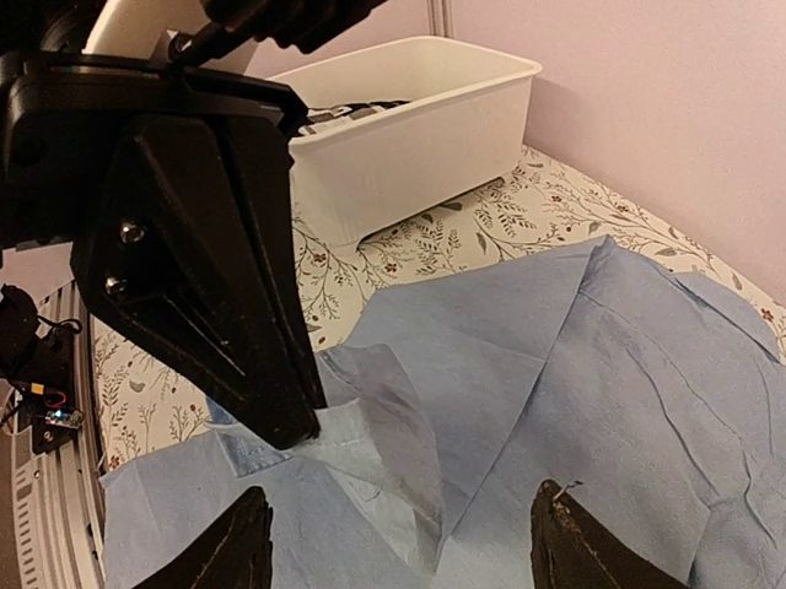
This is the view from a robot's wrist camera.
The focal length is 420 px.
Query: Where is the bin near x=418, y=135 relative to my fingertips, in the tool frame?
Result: right: 2.4 cm; up: 5.8 cm; forward: 37.7 cm
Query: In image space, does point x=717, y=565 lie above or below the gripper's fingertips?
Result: below
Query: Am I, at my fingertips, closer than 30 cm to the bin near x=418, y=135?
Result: no
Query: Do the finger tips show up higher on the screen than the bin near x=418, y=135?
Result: no
